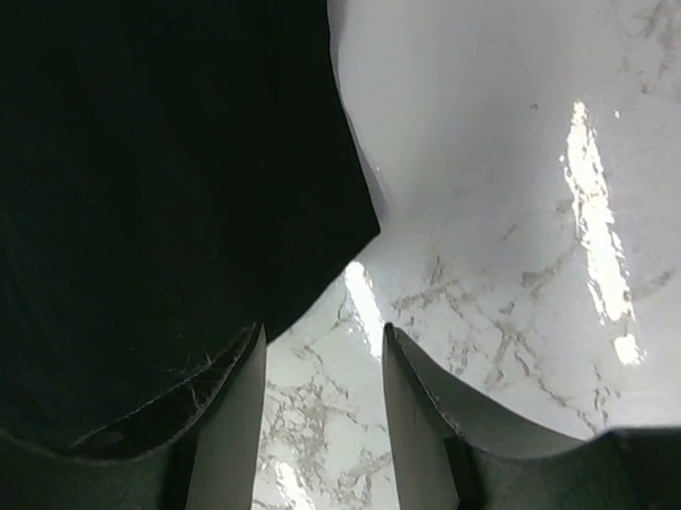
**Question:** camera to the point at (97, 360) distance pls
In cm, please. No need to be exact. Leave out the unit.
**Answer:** 21

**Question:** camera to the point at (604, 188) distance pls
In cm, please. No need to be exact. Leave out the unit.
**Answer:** 15

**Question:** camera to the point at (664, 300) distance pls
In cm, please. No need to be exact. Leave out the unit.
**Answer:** 15

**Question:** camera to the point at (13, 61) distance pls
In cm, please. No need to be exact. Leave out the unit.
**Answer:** 17

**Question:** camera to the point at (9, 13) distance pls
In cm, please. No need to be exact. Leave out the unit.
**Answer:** 17

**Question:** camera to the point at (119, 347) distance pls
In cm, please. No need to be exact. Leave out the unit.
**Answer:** 21

